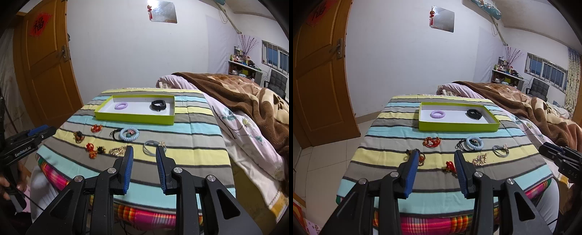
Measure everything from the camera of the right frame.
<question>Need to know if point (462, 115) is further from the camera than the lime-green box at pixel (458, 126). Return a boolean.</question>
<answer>True</answer>
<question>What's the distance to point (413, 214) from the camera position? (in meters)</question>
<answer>0.135 m.</answer>
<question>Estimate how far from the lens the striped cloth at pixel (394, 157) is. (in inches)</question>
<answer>9.4 in.</answer>
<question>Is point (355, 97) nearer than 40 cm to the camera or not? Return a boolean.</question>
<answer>False</answer>
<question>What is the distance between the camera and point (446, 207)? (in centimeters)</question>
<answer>15.2 cm.</answer>
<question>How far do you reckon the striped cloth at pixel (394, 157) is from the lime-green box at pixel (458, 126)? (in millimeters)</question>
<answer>201 mm.</answer>
